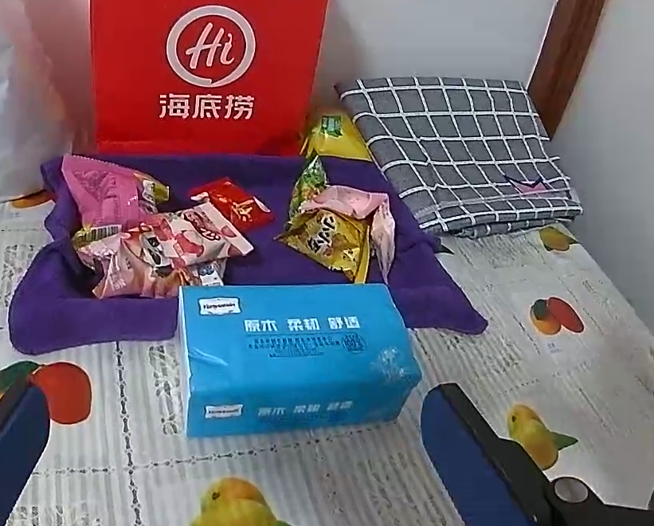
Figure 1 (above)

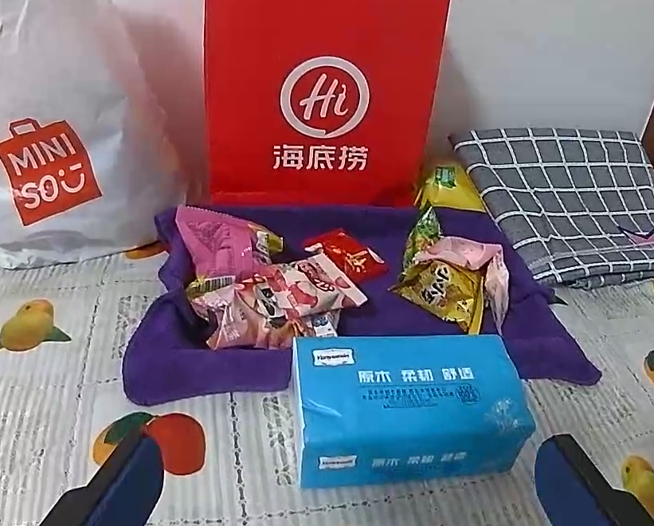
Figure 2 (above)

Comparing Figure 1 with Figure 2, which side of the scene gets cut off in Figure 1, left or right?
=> left
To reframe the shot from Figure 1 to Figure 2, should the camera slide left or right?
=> left
